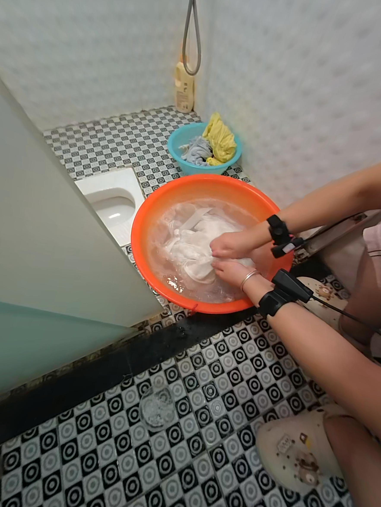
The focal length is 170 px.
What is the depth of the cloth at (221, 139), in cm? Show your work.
Edges: (215, 112), (222, 164)
Physical span ≈ 21.8 cm
Span in the image = sqrt((222 - 215)^2 + (164 - 112)^2) = 52 px
Distance = focal length * physical span / span in the image = 170 * 21.8 / 52 = 71.3 cm
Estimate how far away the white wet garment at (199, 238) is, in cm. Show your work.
Edges: (212, 208), (181, 277)
Physical span ≈ 23.9 cm
Span in the image = sqrt((212 - 181)^2 + (277 - 208)^2) = 76 px
Distance = focal length * physical span / span in the image = 170 * 23.9 / 76 = 53.5 cm
